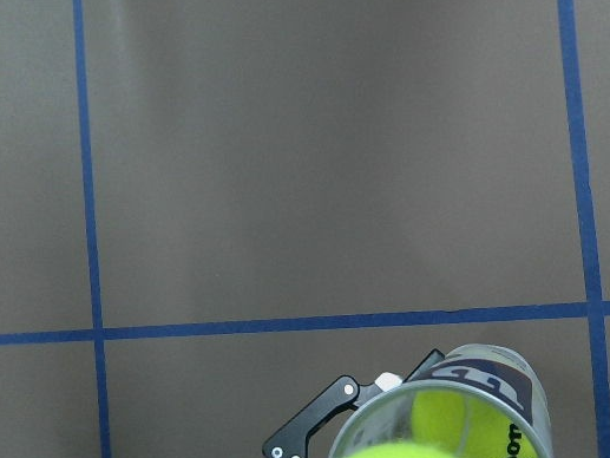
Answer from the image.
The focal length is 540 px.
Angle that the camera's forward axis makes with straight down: 22°
